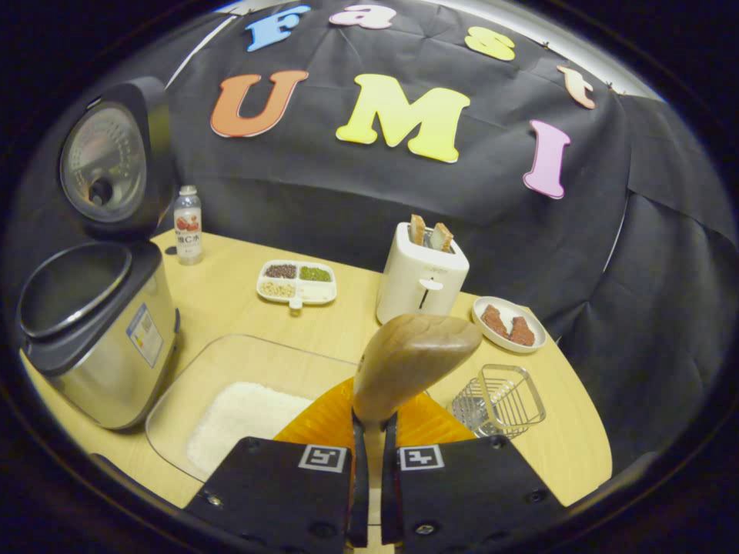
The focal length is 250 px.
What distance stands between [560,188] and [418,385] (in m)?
0.901

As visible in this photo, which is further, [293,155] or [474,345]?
[293,155]

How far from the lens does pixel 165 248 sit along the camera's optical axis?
0.493m

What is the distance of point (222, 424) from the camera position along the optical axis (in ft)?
0.616

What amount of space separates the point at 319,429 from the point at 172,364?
30.3cm

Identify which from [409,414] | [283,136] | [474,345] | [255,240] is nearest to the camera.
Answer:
[474,345]

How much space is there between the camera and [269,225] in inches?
27.04

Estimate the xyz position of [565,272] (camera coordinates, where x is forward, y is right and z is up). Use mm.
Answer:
(708, 735, 23)

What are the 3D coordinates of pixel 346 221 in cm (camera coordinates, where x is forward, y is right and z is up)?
(68.4, -6.7, 18.0)

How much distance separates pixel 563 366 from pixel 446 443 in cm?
56.6

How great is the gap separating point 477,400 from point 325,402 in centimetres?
22.0

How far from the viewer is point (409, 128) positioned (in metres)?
0.582

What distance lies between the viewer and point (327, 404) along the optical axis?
0.106 m

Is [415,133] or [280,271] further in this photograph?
[415,133]

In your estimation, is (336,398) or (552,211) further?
(552,211)

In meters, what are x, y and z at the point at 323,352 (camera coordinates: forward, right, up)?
(0.348, -0.068, -0.127)

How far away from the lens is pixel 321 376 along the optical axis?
30.4 centimetres

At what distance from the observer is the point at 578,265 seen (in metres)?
0.689

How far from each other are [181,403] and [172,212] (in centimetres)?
78.3

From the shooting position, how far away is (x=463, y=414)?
0.785 feet

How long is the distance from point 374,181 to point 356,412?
0.663 metres

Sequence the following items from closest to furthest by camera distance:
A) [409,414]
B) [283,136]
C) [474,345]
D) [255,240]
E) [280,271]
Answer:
[474,345] < [409,414] < [280,271] < [283,136] < [255,240]

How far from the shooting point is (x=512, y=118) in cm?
53.2
